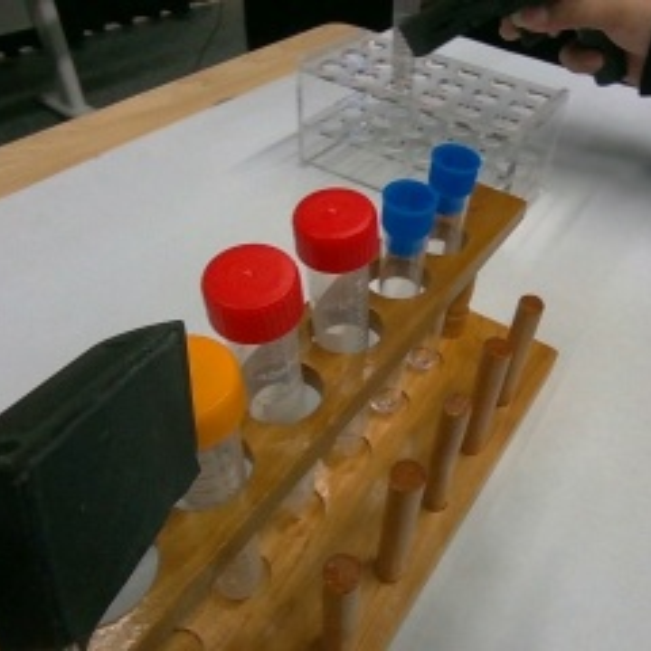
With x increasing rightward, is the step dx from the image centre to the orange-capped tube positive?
no
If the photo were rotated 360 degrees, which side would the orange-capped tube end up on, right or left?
left
